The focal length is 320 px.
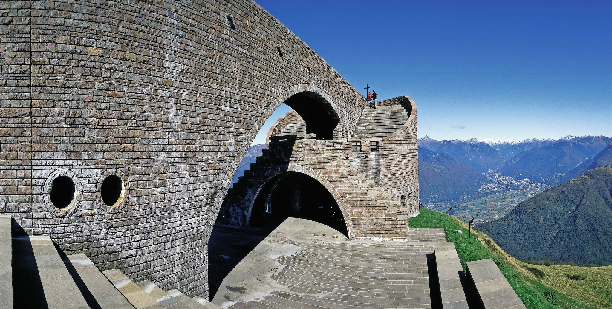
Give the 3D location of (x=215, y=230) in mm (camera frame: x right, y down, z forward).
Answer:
(-3966, 3327, 13906)

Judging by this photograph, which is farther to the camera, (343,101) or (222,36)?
(343,101)

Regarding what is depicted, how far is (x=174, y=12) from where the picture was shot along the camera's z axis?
21.1 ft

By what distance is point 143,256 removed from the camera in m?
6.07

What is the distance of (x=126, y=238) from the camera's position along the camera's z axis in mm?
5844

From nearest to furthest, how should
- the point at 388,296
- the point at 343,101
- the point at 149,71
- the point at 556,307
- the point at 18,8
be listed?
the point at 18,8 < the point at 149,71 < the point at 388,296 < the point at 556,307 < the point at 343,101

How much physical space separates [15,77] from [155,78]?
6.68 feet

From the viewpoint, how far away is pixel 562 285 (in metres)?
13.0

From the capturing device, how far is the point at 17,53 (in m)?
4.95

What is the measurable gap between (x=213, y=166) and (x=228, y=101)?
164 cm

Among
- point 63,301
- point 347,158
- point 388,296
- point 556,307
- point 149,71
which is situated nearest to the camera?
point 63,301

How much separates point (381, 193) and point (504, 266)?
4783 millimetres

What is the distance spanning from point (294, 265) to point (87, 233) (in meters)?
5.69

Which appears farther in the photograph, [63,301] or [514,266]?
[514,266]

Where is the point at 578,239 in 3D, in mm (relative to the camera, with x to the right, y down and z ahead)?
(60299, 18866, 70562)

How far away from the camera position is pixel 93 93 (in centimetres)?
546

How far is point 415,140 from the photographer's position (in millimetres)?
16938

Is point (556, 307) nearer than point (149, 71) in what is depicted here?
No

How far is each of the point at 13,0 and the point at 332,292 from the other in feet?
26.7

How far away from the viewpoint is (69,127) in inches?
206

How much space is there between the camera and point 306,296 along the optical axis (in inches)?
295

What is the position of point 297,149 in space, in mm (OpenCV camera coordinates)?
(-355, -206, 13312)

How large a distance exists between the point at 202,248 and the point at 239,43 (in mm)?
5117
